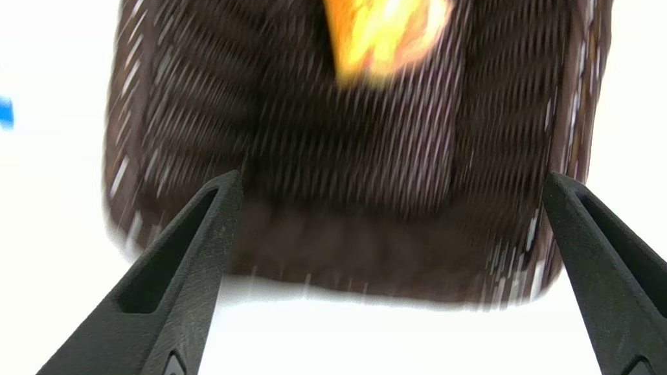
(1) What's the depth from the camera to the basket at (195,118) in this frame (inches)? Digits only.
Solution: 8.5
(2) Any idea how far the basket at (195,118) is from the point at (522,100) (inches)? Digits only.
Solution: 6.5
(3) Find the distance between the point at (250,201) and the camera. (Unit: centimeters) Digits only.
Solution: 25.5
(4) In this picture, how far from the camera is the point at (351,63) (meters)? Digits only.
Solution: 0.251
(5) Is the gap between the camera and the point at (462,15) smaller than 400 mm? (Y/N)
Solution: Y
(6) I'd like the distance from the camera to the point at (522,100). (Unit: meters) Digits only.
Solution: 0.211
